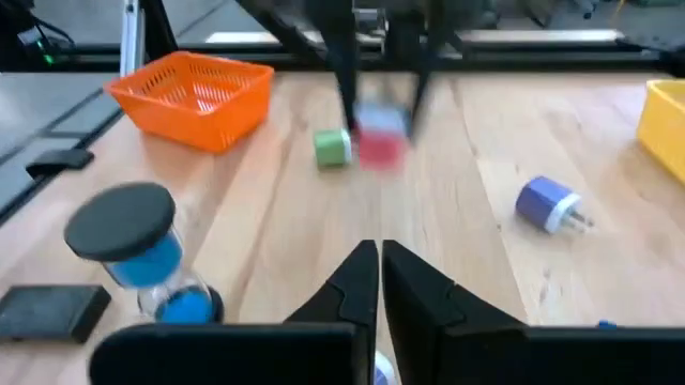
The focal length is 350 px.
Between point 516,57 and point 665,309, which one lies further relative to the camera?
point 516,57

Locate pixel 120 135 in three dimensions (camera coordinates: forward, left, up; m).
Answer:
(0.398, 0.260, 0.068)

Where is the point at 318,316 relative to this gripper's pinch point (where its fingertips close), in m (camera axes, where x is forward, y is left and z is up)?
(-0.048, 0.015, -0.003)

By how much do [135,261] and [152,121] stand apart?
0.861ft

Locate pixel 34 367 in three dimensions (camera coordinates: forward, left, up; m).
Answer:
(0.206, 0.185, -0.104)

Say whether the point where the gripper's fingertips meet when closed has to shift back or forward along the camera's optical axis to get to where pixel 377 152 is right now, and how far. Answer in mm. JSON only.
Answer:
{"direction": "forward", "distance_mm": 100}

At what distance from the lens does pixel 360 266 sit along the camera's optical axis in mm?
84

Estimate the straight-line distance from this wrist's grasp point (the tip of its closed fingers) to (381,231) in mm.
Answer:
171

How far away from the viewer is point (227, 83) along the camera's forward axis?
0.426m

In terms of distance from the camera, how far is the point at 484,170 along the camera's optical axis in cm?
33.1

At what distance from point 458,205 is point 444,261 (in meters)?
0.063

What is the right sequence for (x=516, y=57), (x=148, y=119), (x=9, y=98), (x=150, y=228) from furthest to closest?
1. (x=9, y=98)
2. (x=516, y=57)
3. (x=148, y=119)
4. (x=150, y=228)

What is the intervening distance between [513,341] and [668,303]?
27.3 cm

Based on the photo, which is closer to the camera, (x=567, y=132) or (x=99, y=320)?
(x=99, y=320)

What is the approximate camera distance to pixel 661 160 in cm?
32.3

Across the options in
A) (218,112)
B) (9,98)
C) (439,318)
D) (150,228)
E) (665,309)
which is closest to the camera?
(439,318)

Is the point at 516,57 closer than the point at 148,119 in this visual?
No

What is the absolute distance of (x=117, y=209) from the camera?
0.163 meters

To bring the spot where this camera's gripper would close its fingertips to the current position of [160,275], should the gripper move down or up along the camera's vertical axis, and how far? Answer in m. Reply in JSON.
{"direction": "down", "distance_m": 0.023}

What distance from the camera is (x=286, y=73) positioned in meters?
0.516

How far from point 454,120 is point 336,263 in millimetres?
239

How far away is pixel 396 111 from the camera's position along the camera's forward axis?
0.208m

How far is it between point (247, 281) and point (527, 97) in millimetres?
400

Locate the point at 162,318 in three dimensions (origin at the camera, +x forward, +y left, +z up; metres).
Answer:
(0.207, 0.110, -0.075)

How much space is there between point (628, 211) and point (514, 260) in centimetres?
12.1

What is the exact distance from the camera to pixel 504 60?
1.603 feet

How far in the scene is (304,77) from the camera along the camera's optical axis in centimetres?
50.4
